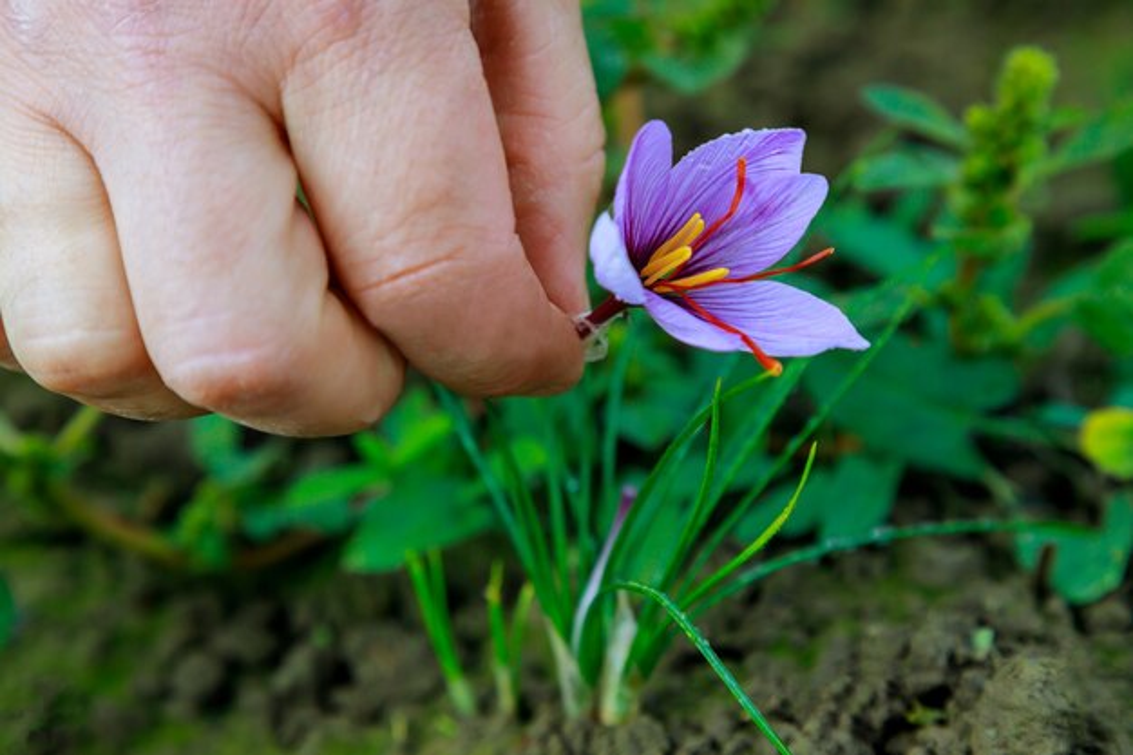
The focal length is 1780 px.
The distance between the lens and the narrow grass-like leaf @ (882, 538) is 312 millimeters.
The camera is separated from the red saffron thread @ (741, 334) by 266 millimeters.
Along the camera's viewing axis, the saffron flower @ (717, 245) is 288 millimeters out.
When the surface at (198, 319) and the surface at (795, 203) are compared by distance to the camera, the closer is the surface at (198, 319).
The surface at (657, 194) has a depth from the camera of 279 millimeters.
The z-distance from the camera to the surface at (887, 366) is 374 millimeters.
